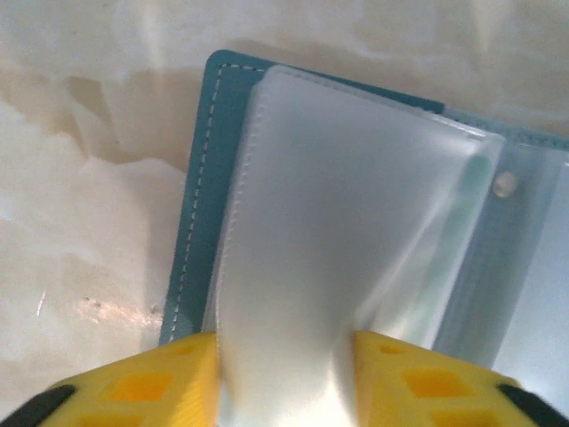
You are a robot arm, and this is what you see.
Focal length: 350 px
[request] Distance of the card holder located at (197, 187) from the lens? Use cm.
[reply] 8.8cm
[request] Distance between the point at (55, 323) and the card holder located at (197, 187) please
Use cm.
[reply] 6.1cm
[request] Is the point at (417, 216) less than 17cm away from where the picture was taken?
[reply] yep
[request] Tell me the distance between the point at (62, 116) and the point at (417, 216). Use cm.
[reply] 9.5cm
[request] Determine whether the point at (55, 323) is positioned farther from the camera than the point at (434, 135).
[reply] yep
